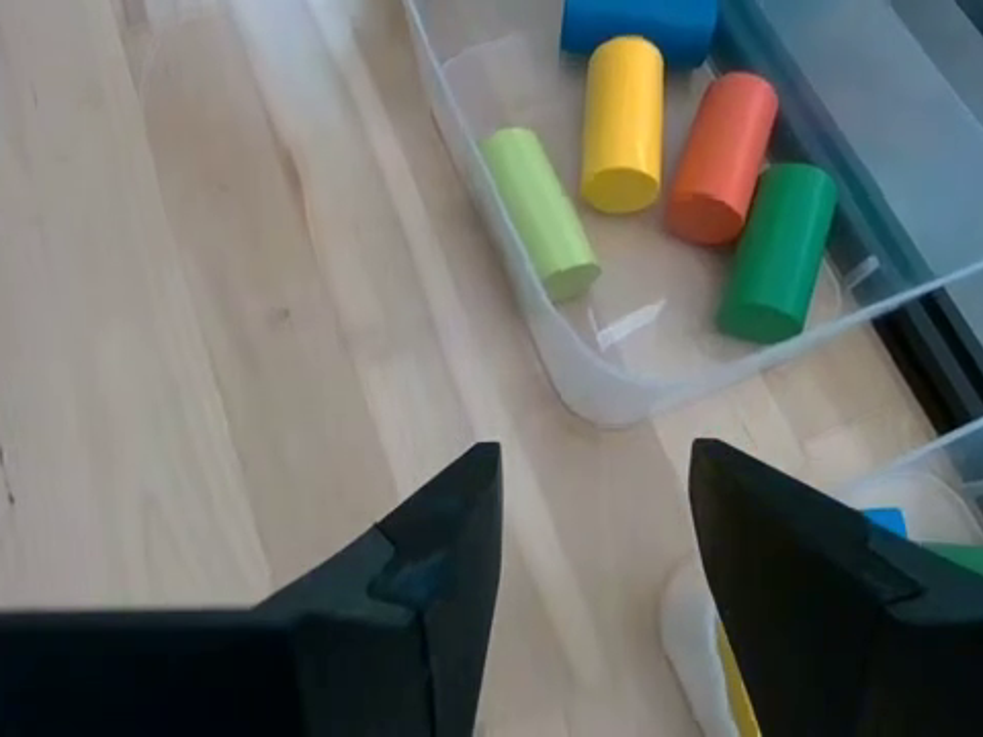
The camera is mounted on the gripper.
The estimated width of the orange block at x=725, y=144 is 2.9 centimeters.
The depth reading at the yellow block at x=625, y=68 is 25.6 centimeters.
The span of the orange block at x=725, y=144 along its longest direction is 6.8 centimeters.
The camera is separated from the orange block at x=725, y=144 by 24.9 centimeters.
